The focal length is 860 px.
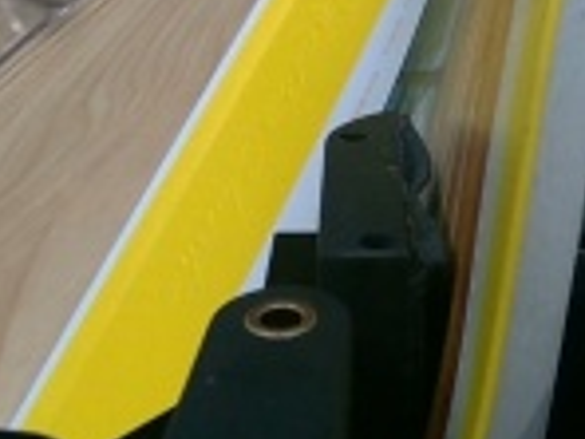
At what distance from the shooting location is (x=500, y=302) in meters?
0.077

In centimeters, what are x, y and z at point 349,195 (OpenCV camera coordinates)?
(0.7, -0.3, 9.8)

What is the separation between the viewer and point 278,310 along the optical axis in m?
0.080

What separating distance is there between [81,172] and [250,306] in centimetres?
18.9

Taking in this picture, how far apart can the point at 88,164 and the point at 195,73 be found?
44mm

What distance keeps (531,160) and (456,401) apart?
0.078ft

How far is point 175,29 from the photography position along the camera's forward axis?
290 millimetres

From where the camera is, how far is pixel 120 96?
0.275m

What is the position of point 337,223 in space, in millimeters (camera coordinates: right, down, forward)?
(5, 0, 90)

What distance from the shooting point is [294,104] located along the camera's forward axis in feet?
0.550

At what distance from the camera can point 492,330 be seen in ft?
0.253

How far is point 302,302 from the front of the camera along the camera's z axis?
0.262ft

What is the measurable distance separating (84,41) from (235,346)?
241 mm

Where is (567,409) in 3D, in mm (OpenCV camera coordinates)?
(28, 19, 83)

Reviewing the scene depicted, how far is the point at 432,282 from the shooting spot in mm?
85

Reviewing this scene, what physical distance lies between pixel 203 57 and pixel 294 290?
20.7 cm

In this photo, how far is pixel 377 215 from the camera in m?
0.091
